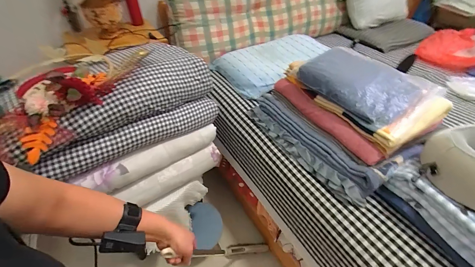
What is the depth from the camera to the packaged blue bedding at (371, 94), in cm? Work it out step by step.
Opposite edges: (298, 72), (444, 94)
Physical span parallel to the image plane ≈ 54.4 cm
Span in pixels = √((444 − 298)² + (94 − 72)²) = 148 px
Focal length ≈ 220 px
Distance = focal length × physical span ÷ span in pixels = 220 × 54.4 ÷ 148 = 80.9 cm
